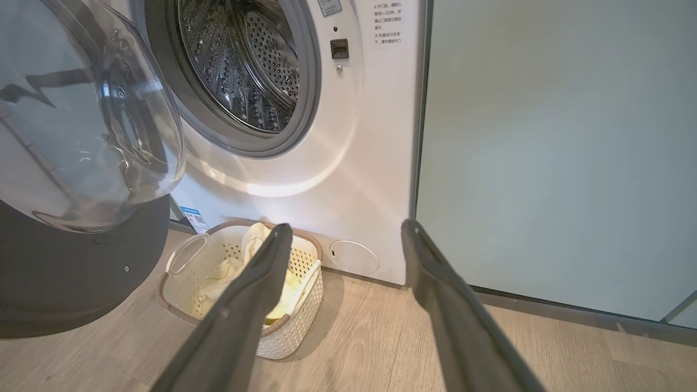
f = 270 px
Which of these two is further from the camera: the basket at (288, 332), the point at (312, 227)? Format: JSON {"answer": "point at (312, 227)"}
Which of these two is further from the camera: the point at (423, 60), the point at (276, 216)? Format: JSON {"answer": "point at (276, 216)"}
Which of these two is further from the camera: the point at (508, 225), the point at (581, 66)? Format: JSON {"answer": "point at (508, 225)"}
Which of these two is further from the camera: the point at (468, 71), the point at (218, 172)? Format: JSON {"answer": "point at (218, 172)"}
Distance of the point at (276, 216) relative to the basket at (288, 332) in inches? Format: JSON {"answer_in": 8.9}
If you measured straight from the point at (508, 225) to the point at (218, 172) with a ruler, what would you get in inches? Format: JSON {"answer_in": 21.0}
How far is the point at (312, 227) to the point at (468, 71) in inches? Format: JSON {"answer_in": 15.1}
